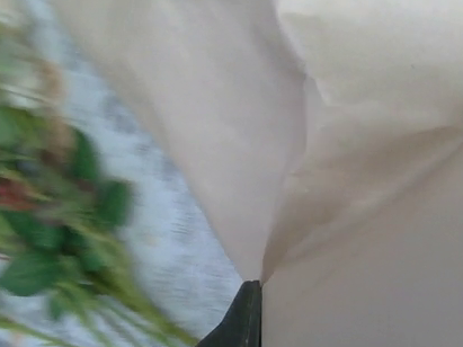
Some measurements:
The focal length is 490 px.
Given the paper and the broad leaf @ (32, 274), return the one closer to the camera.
The paper
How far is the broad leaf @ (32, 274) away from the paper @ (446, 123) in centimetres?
27.8 centimetres
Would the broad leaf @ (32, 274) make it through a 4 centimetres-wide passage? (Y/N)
Y
